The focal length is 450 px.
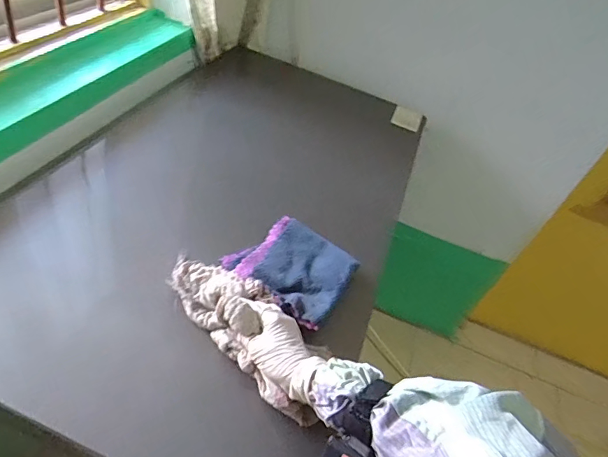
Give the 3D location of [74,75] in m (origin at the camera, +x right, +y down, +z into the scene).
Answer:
(-0.464, -0.307, 0.885)

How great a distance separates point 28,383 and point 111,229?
49.2 centimetres

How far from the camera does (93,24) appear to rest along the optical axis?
3.206 feet

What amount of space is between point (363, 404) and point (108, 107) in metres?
0.89

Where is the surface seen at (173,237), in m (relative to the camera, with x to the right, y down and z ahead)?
(-0.410, 0.029, 1.386)

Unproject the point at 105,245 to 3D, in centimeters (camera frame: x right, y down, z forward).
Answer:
(-61.3, 5.5, 135.5)

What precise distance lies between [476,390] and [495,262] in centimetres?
124.2

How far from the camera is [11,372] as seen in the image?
1043 millimetres

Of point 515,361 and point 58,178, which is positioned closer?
point 58,178

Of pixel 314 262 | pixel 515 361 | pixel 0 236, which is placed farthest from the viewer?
pixel 515 361

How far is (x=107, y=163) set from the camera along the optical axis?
132.6 centimetres

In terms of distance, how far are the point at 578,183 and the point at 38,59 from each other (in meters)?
1.51

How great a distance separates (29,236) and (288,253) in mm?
713

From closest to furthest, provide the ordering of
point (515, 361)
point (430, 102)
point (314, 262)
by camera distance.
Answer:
1. point (314, 262)
2. point (430, 102)
3. point (515, 361)

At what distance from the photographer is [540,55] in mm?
1081

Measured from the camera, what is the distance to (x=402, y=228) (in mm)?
1684

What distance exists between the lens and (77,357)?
117.2 cm

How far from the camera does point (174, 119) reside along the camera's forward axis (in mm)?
1287

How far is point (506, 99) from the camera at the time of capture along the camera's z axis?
139.5cm

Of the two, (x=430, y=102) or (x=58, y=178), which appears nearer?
(x=58, y=178)

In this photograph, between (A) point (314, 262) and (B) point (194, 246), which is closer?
(A) point (314, 262)

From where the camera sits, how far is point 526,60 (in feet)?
3.75

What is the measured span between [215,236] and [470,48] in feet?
3.08
